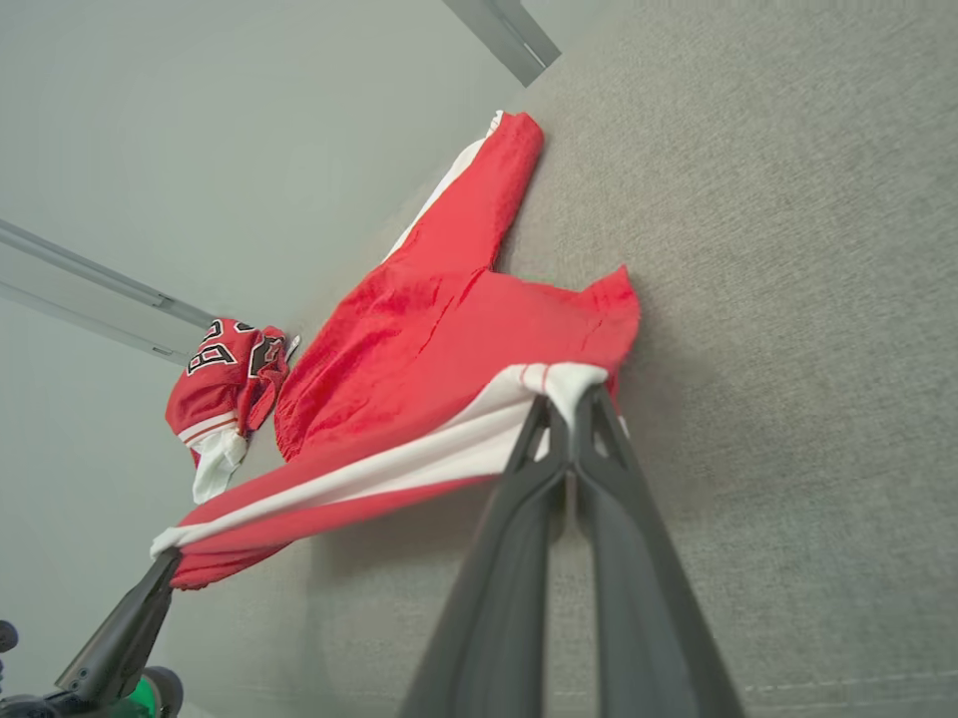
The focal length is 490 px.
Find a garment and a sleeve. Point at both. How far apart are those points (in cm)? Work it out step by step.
Garment: pixel (409, 372), depth ≈ 31.6 cm
Sleeve: pixel (454, 235), depth ≈ 34.4 cm
Offset across the image ≈ 9.7 cm
Depth offset = 34.4 - 31.6 = 2.8 cm
Distance = sqrt(offset across the image^2 + depth offset^2) = sqrt(9.7^2 + 2.8^2) = 10.1 cm
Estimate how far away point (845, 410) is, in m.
0.162
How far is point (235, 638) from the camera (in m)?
0.409
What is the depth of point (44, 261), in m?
0.982
